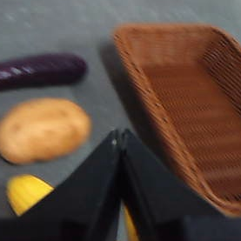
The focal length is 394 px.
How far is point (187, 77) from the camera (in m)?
0.580
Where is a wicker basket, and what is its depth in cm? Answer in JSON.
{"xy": [227, 114], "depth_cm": 53.6}
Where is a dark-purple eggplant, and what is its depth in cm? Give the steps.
Location: (13, 74)
Endpoints: (11, 59), (14, 87)
Size in the image = √((14 - 11)² + (87 - 59)²) = 28 px
Actual size ≈ 3.4 cm
Distance = focal length × actual size / size in the image = 394 × 3.4 / 28 = 47.8 cm
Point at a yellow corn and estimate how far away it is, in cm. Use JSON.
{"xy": [30, 192], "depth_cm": 34.0}
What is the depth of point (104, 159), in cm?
10.5
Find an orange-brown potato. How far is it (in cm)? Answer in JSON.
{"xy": [43, 129], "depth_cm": 37.6}
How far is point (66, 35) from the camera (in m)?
0.589
